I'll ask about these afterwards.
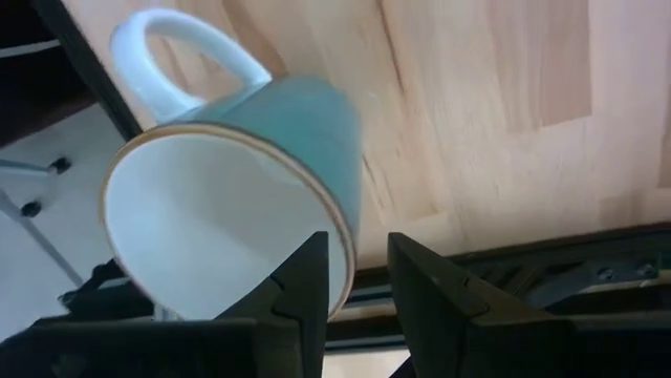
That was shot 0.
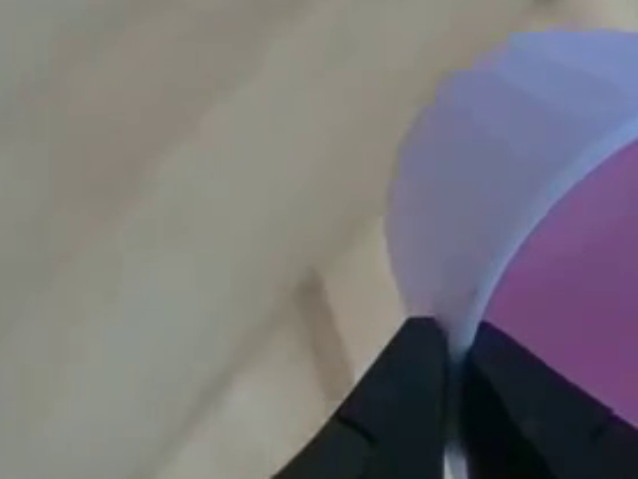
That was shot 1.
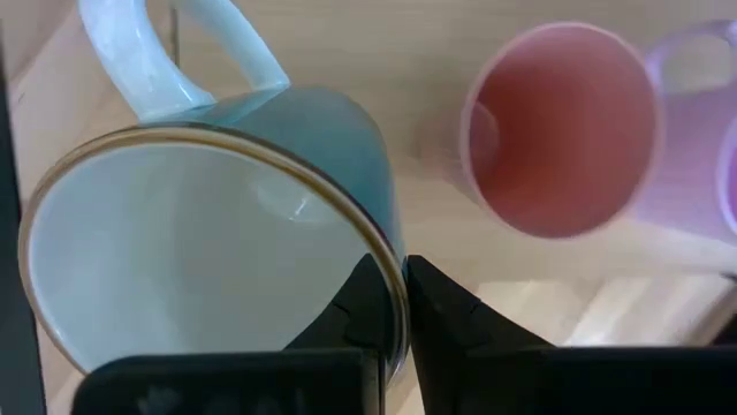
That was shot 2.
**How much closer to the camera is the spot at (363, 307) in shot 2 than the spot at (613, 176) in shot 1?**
7.9 cm

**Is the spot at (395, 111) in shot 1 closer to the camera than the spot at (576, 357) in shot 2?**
no

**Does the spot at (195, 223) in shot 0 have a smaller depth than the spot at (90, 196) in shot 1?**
yes

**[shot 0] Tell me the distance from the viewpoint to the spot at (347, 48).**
19.4 cm

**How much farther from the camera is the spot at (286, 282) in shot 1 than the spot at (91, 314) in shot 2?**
19.6 cm

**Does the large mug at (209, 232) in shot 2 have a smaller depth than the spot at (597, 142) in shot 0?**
yes

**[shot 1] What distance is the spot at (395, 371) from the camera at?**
8.5 cm

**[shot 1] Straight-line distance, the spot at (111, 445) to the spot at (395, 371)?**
24.0 cm

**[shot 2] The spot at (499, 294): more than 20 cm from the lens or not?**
yes

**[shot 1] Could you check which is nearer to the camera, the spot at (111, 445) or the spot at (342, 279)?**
the spot at (111, 445)

